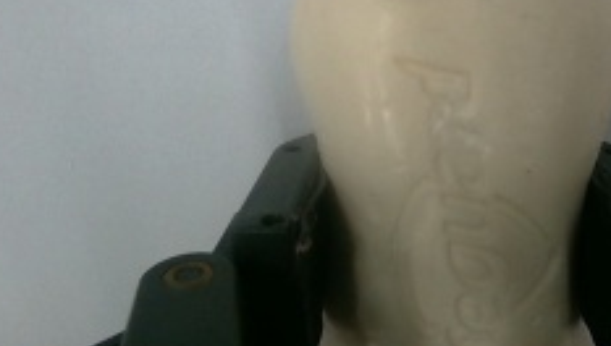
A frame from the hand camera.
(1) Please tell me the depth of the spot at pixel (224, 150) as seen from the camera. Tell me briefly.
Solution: 11.1 cm, roughly.
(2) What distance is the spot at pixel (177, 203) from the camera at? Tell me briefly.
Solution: Roughly 11.5 cm from the viewpoint.
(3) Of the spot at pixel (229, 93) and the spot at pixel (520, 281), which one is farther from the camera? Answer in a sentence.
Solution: The spot at pixel (229, 93) lies farther out.
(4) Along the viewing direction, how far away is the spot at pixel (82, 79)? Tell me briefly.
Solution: Roughly 11.3 cm from the viewpoint.
